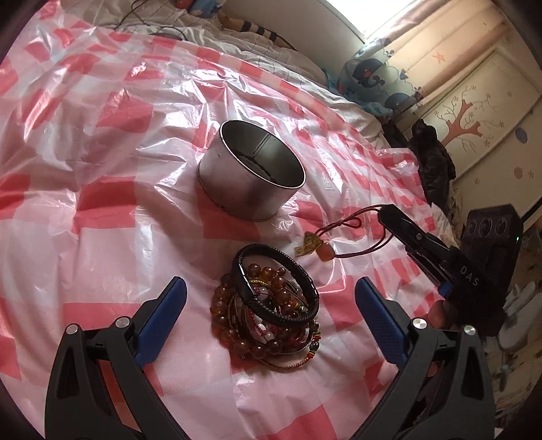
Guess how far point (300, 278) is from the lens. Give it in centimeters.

18.4

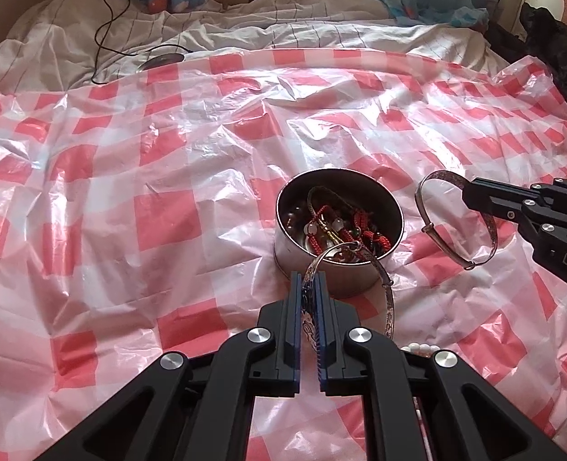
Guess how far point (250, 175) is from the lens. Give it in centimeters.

27.2

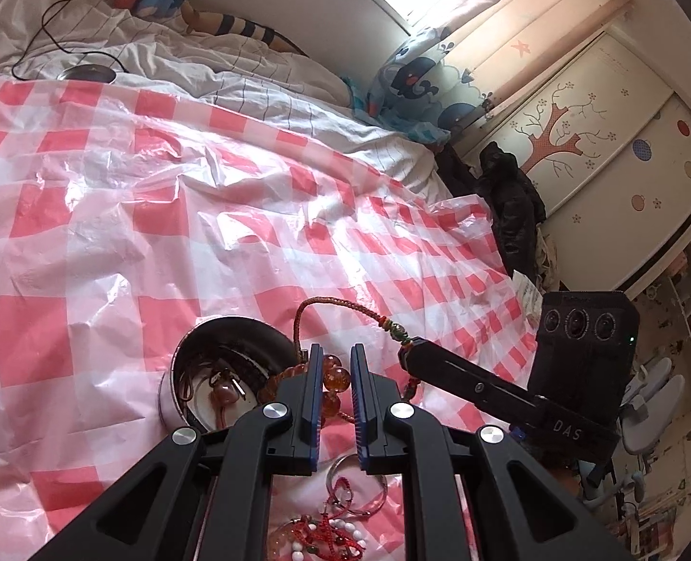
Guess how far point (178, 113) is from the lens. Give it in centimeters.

30.5

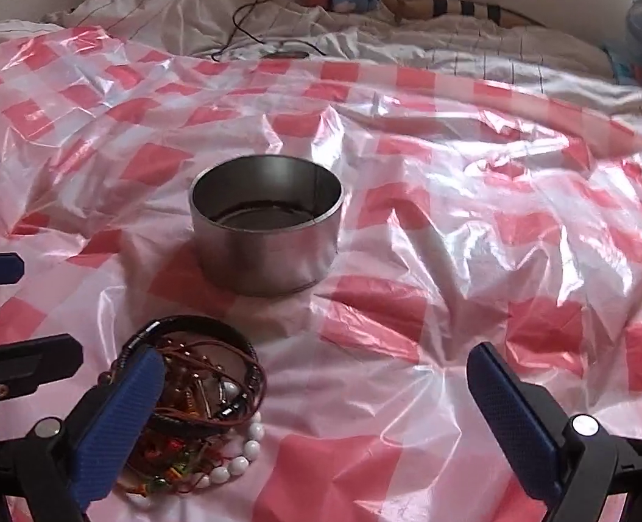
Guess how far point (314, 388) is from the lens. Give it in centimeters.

18.7

